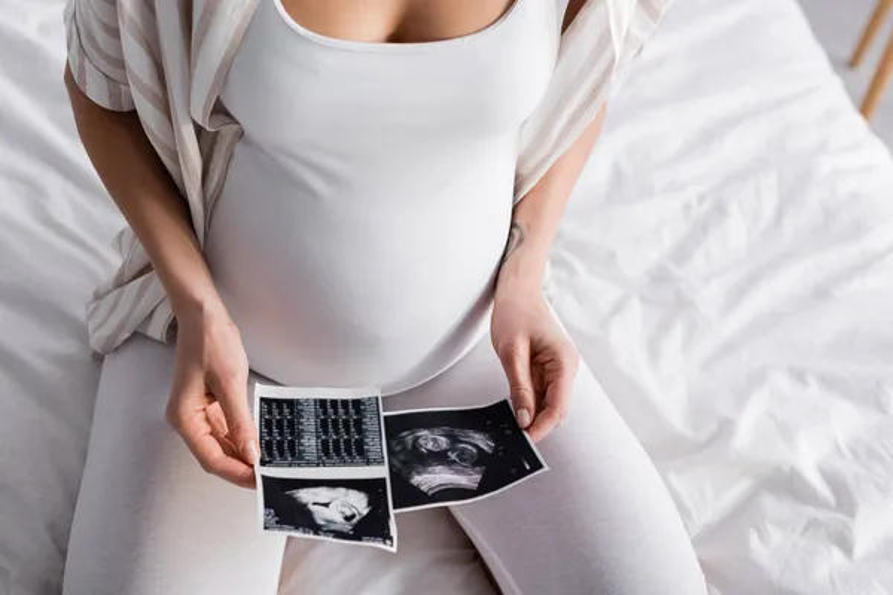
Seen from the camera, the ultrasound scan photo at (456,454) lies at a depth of 1.23 meters.
